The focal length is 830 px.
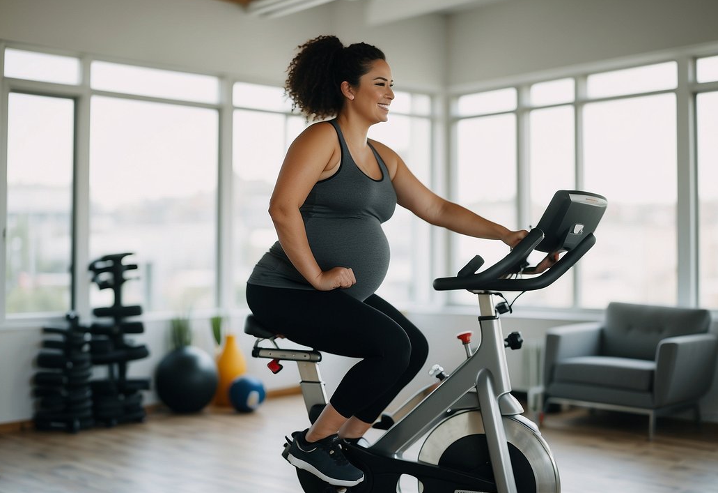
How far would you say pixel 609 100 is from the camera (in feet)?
20.5

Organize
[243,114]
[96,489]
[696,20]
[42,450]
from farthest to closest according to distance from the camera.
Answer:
[243,114] → [696,20] → [42,450] → [96,489]

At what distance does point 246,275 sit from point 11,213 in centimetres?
186

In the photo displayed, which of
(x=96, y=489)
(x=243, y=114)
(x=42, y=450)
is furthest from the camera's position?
(x=243, y=114)

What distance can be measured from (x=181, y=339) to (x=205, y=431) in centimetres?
97

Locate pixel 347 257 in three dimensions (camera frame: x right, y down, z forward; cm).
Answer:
(-3, 3, 246)

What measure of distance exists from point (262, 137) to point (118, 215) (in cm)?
136

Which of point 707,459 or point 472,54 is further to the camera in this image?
point 472,54

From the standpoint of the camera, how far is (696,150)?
5756 millimetres

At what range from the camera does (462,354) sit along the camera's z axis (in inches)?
261

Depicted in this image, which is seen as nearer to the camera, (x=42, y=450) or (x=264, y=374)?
(x=42, y=450)

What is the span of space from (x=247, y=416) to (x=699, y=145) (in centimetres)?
365

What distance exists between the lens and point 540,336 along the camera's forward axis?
6.21 metres

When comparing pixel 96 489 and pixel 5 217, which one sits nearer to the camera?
pixel 96 489

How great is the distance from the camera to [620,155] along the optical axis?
622 cm

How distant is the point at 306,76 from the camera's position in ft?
8.41

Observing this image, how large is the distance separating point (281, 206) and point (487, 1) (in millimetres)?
4998

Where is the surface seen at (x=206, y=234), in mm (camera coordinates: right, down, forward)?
(-1170, -91, 6404)

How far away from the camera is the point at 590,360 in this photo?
534 cm

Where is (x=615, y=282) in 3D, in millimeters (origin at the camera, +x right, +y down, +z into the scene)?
(1945, 269, 6260)

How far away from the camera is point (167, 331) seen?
238 inches

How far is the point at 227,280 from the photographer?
6.42m

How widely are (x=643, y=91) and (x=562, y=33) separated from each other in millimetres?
767
